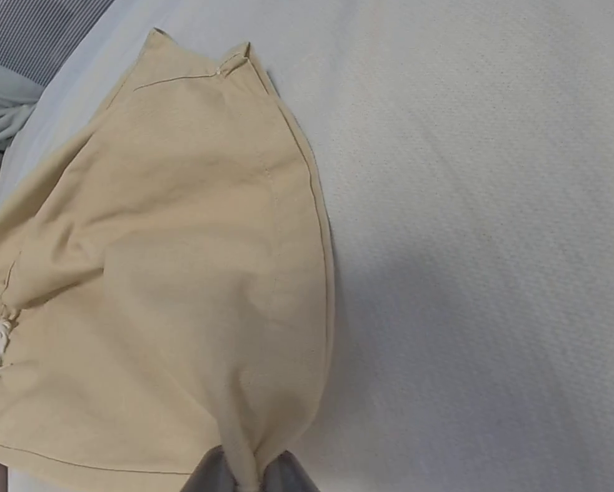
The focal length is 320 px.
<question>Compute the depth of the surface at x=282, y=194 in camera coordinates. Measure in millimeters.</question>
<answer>148 millimeters</answer>
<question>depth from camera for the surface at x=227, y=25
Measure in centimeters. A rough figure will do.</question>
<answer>24 centimeters</answer>
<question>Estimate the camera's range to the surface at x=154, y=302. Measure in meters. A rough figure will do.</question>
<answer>0.14 meters</answer>
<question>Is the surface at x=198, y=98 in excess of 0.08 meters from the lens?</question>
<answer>yes</answer>
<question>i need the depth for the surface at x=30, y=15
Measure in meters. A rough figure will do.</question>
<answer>0.74 meters</answer>
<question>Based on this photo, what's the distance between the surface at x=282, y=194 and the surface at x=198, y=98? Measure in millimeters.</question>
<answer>83 millimeters</answer>
